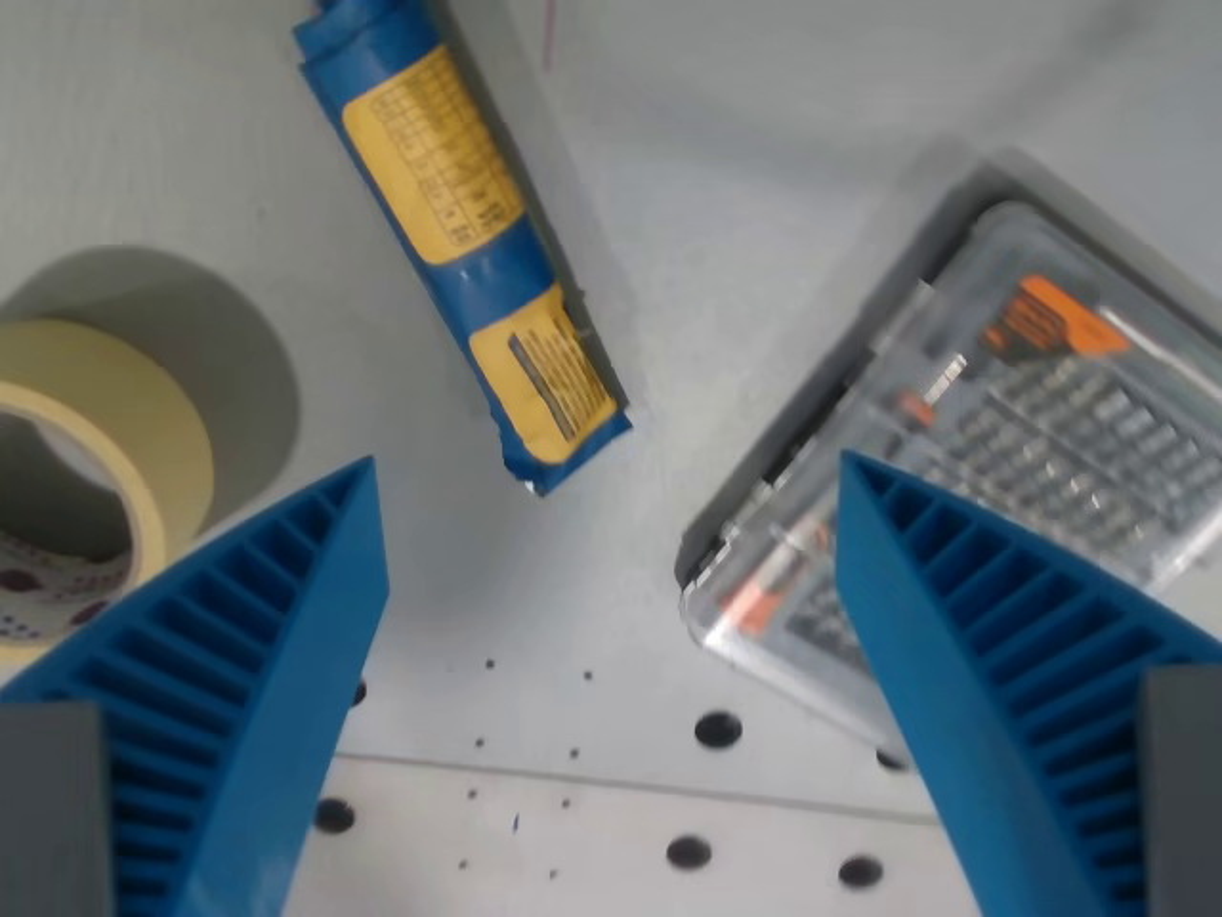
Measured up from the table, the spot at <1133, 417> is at 2.0 cm.
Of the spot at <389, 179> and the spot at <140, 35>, the spot at <140, 35> is lower.
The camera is 35.0 cm above the table.
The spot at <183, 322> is 0.0 cm above the table.
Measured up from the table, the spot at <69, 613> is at 3.7 cm.
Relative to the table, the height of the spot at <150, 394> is 1.8 cm.
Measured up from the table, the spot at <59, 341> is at 1.7 cm.
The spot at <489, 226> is 2.9 cm above the table.
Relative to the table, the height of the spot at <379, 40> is 2.9 cm.
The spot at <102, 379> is 2.8 cm above the table.
